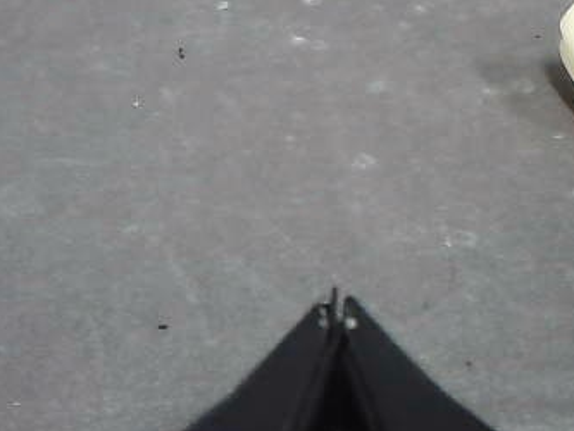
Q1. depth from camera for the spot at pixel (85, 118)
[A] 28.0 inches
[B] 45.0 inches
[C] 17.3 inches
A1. C

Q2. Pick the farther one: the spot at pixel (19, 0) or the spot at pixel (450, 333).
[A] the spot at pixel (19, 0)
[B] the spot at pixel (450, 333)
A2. A

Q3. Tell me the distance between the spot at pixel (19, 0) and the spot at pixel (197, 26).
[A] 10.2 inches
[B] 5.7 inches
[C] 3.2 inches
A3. B

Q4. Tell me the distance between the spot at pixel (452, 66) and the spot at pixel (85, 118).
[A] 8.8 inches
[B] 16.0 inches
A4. A

